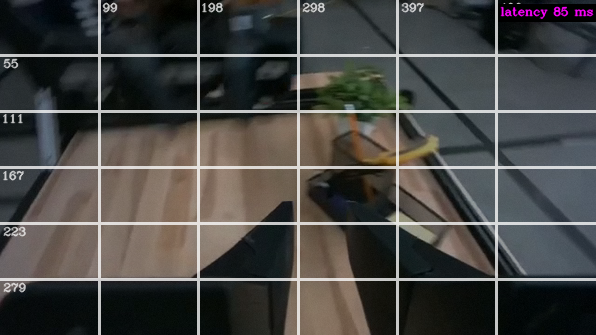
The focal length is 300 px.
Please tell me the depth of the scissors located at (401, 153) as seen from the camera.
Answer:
~413 mm
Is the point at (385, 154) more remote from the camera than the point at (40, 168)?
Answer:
no
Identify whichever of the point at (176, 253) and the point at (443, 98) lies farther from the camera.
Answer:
the point at (443, 98)
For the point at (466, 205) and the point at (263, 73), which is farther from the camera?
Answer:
the point at (466, 205)
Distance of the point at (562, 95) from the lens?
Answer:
~2319 mm
